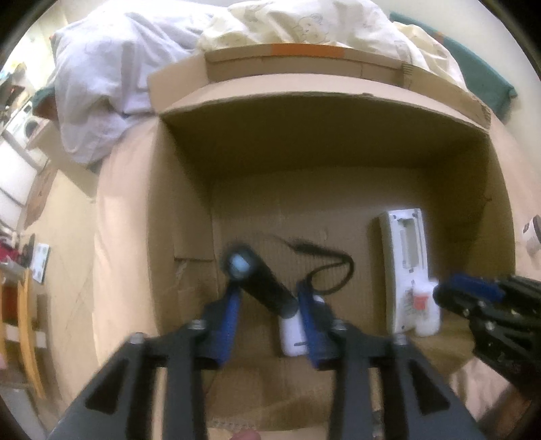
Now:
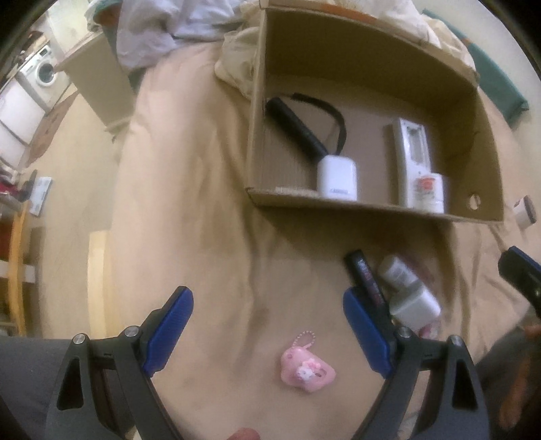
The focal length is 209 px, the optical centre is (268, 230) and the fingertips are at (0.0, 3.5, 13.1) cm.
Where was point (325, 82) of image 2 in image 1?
[286, 174]
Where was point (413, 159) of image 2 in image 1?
[405, 265]
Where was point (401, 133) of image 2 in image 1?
[390, 233]
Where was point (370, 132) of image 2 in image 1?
[351, 236]
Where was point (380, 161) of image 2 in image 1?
[363, 277]
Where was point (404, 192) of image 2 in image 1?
[393, 317]
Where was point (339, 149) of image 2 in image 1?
[309, 279]
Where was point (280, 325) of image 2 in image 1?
out of view
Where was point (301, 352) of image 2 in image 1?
out of view
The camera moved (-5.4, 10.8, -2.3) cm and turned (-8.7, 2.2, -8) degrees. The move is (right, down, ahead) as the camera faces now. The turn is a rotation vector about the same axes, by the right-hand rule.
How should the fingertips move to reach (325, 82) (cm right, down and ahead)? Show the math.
In image 1: (286, 174)
Lens distortion: too large to triangulate
Depth ≈ 20.9 cm
Right of the camera ≈ 7.2 cm
Down from the camera ≈ -18.7 cm
From the fingertips = (right, down, depth) - fingertips = (7.2, -18.7, 20.9) - (0.0, 3.5, 13.1) = (7.2, -22.2, 7.8) cm
Between the fingers? no
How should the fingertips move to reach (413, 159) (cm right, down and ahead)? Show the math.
In image 1: (405, 265)
Lens distortion: too large to triangulate
Depth ≈ 19.2 cm
Right of the camera ≈ 17.0 cm
Down from the camera ≈ -8.2 cm
From the fingertips = (right, down, depth) - fingertips = (17.0, -8.2, 19.2) - (0.0, 3.5, 13.1) = (17.0, -11.7, 6.1) cm
Between the fingers? no
